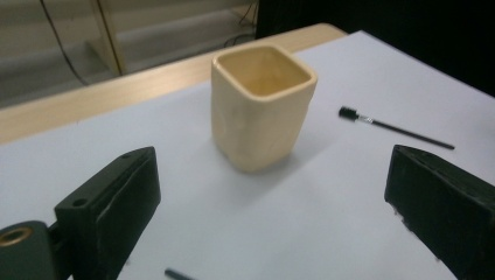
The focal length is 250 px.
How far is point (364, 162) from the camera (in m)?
0.317
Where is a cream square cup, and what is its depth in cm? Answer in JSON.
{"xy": [263, 82], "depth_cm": 29.7}
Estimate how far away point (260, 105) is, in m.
0.207
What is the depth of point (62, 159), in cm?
27.4
